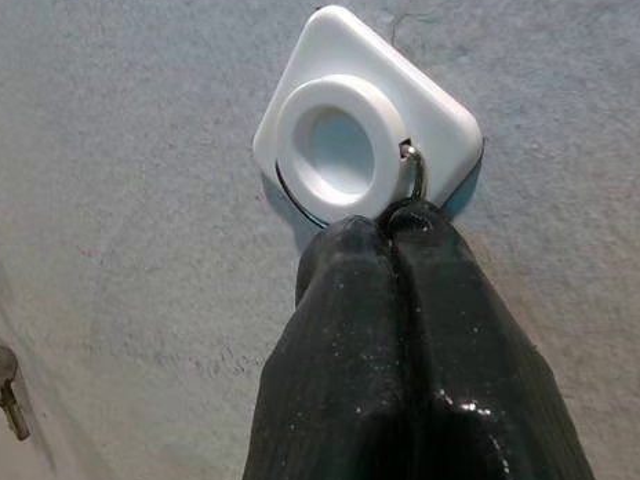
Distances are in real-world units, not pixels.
Prompt: How far apart, point to point, are point [155, 308] and point [120, 453]? Roughly is fine.
Response: Around 100 mm.

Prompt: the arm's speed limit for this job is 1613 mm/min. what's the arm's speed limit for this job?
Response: the arm's speed limit is 1613 mm/min.

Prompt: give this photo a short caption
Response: black gripper fingers at a white plastic hook

Prompt: Check: the square white plastic hook at pixel [364, 134] nearer than 60 mm to camera? (Y/N)
Response: N.

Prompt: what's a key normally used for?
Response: opening and closing locks

Prompt: How far does the square white plastic hook at pixel [364, 134] sit from point [578, 363]? Roughly is fine.
Response: Around 56 mm.

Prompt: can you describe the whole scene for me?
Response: a white plastic piece with a round raised center and a metal ring sits against a plain greyish surface. two shiny black gripper fingers reach up from the bottom and meet right by the ring. part of a small metal object shows at the left edge.

Prompt: Is the separation between point [516, 146] and the camera under 36 mm? (Y/N)
Response: N.

